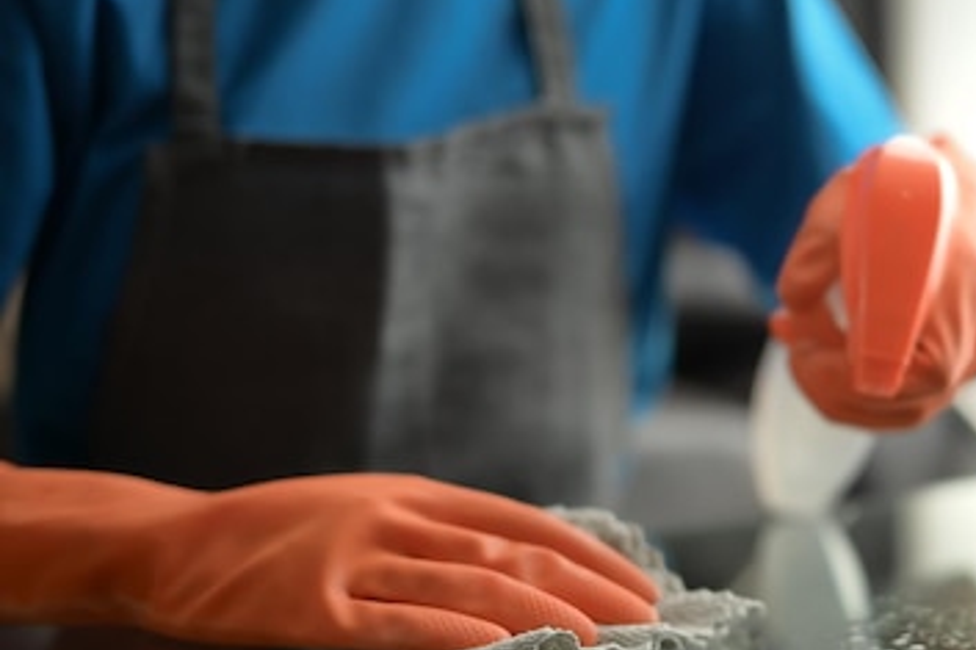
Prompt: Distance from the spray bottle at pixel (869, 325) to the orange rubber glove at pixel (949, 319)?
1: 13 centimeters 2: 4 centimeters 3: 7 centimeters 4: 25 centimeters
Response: 3

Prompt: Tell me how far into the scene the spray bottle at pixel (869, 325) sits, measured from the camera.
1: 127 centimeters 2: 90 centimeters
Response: 1

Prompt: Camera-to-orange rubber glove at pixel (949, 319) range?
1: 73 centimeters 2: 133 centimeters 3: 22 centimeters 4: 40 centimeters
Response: 2

